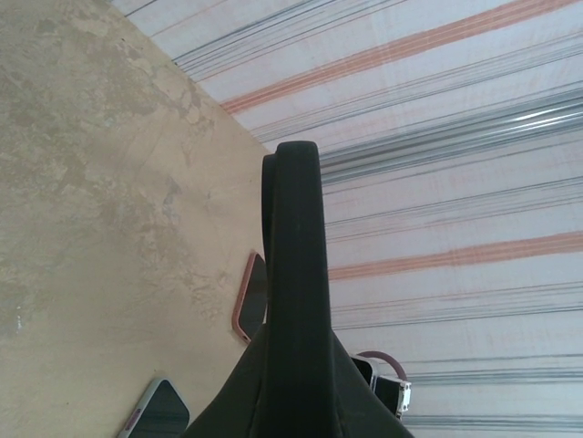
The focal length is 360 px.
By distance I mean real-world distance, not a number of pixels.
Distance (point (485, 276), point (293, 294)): 74 centimetres
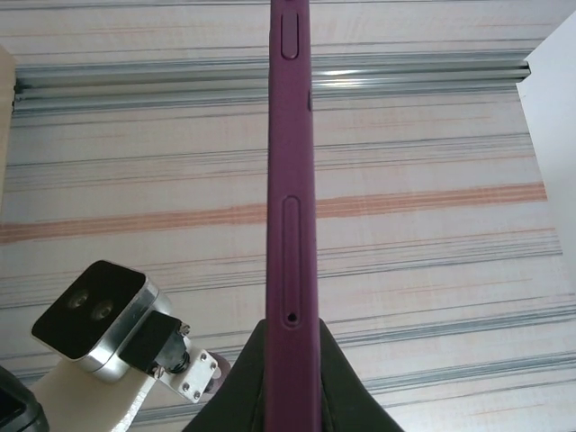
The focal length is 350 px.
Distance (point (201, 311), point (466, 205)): 51 centimetres
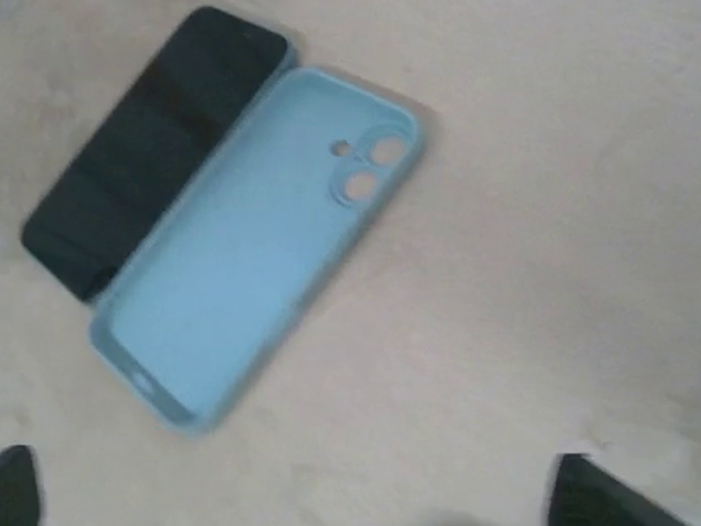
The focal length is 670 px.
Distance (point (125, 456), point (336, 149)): 15 centimetres
